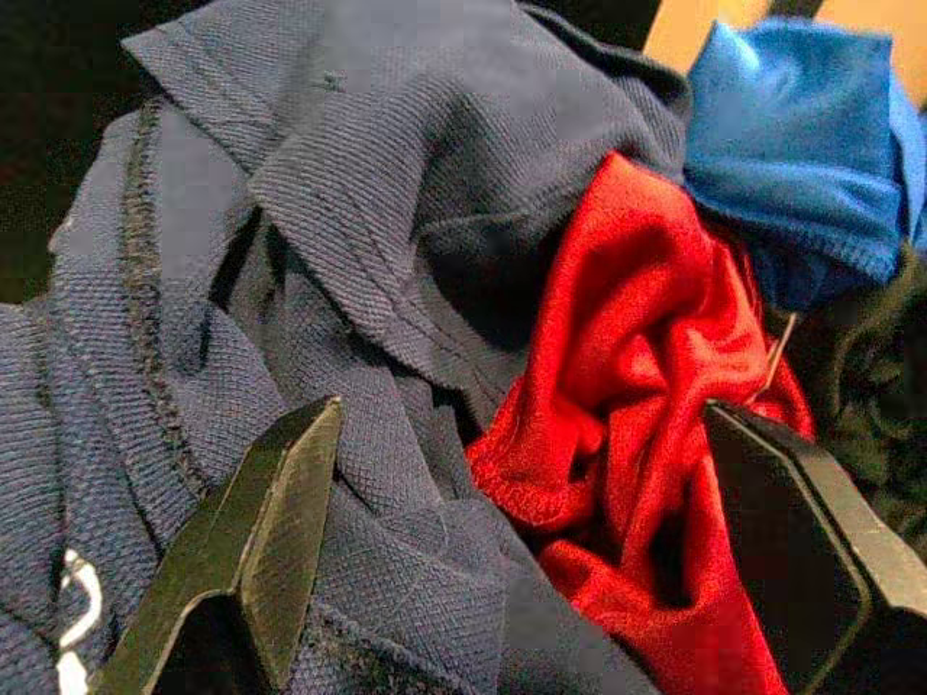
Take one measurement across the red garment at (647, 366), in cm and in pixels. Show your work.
Real size ≈ 9.7 cm
Endpoints: (620, 638), (666, 180)
Apparent size = √((666 - 620)² + (638 - 180)²) = 460 px
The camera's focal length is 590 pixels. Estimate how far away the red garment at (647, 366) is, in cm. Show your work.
Distance from the camera = focal length · real size / apparent size = 590 · 9.7 / 460 = 12.4 cm
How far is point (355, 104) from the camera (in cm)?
11.1
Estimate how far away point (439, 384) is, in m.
0.135
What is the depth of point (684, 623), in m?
0.113
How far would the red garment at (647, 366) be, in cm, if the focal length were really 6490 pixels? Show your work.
Distance from the camera = focal length · real size / apparent size = 6490 · 9.7 / 460 = 136.9 cm
